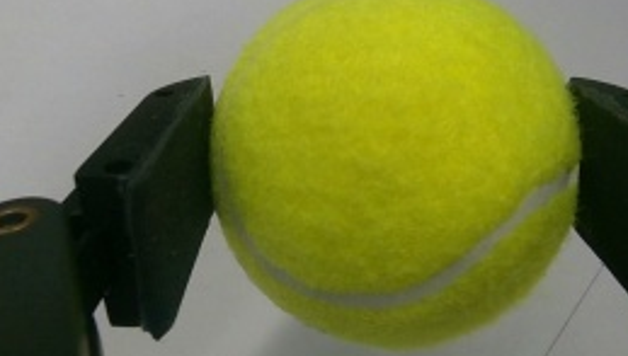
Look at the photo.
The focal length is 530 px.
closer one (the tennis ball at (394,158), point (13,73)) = tennis ball at (394,158)
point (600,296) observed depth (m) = 0.186
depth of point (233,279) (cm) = 18.8
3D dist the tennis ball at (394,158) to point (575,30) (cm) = 22.4
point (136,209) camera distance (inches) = 2.9
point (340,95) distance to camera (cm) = 6.5
